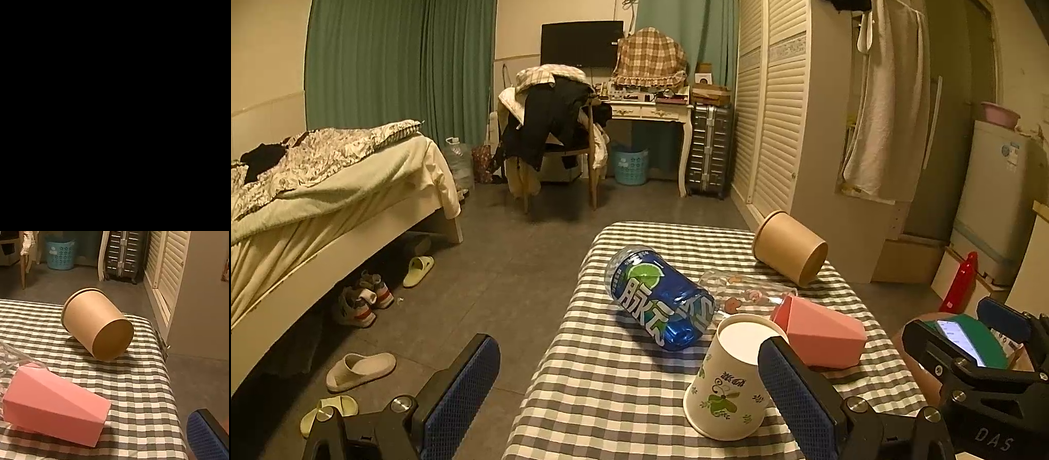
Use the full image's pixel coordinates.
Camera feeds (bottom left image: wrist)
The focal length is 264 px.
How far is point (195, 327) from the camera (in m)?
1.298
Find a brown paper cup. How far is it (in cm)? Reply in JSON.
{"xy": [98, 329], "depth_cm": 36.0}
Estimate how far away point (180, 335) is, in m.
1.336
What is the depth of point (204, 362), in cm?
134.2
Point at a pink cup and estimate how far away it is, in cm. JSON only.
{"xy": [55, 409], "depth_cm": 23.3}
